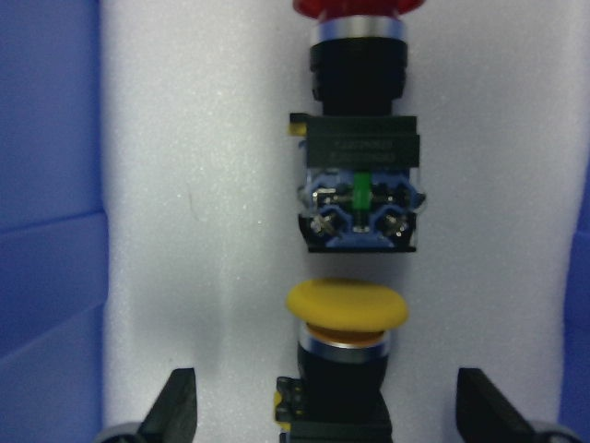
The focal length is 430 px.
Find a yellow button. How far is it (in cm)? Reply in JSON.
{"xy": [330, 304], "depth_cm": 13.2}
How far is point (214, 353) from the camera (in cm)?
16.0
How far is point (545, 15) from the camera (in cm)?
14.6
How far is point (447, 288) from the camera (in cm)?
15.7
